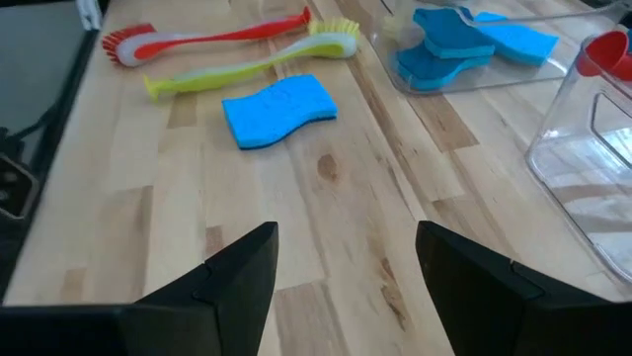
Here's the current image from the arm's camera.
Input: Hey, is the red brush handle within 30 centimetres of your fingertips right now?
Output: Nope
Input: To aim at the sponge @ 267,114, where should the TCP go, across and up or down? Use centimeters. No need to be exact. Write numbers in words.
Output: Seven centimetres to the left, zero centimetres up
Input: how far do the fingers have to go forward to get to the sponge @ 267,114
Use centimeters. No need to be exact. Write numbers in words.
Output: Twenty-two centimetres
